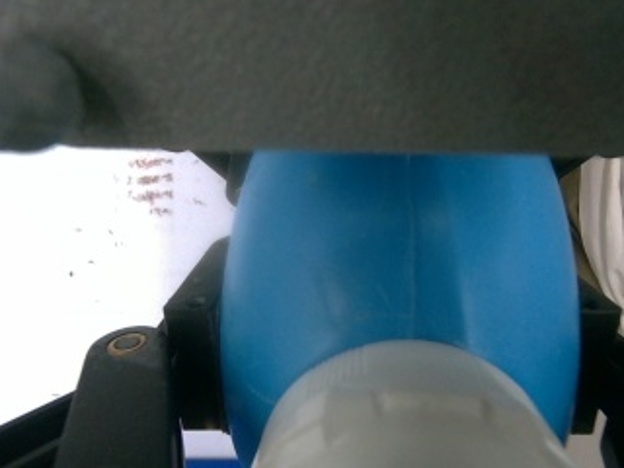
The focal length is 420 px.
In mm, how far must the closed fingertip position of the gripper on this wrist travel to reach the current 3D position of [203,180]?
200

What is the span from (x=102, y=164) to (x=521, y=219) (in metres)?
0.282

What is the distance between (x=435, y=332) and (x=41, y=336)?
32.8 centimetres

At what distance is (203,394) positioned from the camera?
0.078 metres

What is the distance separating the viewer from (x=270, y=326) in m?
0.068

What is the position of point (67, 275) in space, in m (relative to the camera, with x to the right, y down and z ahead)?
(-0.169, 0.029, 0.299)

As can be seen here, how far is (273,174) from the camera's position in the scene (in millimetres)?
74

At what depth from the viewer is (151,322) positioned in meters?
0.305

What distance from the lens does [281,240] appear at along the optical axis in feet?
0.229

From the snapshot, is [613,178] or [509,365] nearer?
[509,365]

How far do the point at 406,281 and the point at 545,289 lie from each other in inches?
0.94

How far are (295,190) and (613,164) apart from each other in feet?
1.223

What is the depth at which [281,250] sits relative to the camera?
0.069 m

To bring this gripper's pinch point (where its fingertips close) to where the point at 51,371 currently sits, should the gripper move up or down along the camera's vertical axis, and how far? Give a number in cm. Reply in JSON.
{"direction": "down", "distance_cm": 9.2}

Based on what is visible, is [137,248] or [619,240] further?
[619,240]

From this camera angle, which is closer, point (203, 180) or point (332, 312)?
point (332, 312)

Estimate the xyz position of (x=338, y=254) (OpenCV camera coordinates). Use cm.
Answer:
(0.4, 0.3, 6.6)

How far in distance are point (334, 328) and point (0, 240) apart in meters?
0.316

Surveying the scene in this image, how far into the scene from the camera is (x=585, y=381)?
7.5 cm

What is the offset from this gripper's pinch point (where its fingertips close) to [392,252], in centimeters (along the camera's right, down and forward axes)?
(-0.2, -0.5, -4.8)

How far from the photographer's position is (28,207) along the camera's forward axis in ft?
0.956

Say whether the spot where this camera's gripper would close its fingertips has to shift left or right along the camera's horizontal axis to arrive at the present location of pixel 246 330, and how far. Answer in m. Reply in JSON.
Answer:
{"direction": "left", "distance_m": 0.025}

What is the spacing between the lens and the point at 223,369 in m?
0.075

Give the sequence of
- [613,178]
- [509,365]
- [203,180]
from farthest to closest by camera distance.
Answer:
[613,178] → [203,180] → [509,365]

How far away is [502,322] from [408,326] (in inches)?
0.58

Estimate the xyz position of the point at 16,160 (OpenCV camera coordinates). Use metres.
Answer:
(-0.195, -0.048, 0.286)

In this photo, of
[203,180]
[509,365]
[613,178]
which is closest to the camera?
[509,365]
